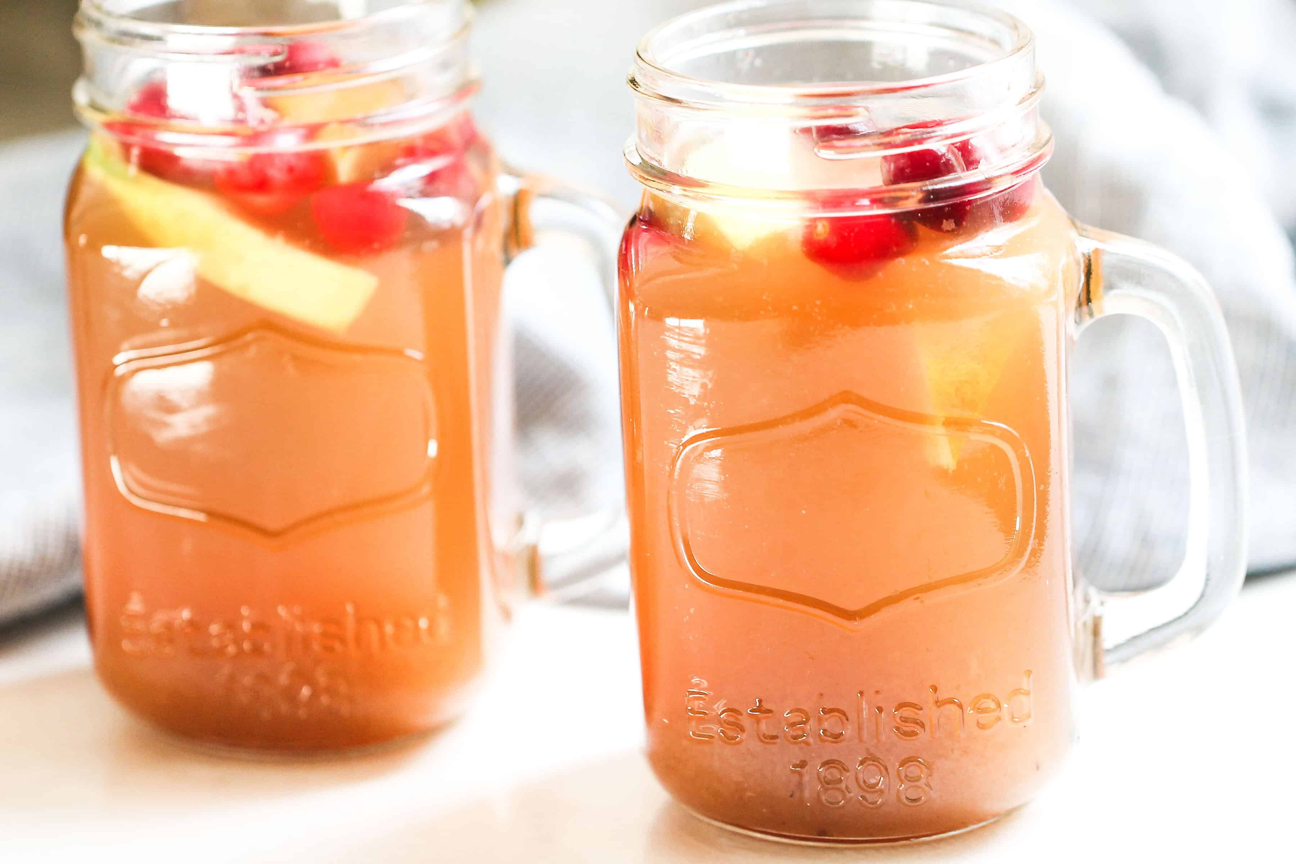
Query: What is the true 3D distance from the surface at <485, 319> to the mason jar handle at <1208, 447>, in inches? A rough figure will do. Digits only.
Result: 5
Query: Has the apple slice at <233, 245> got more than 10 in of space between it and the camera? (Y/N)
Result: Y
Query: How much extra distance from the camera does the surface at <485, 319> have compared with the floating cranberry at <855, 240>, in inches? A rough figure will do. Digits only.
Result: 3
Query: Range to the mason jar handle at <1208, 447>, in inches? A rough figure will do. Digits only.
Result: 16
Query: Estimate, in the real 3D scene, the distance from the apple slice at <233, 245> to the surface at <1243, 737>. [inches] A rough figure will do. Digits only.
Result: 8
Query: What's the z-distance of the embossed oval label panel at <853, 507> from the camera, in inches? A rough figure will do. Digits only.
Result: 15
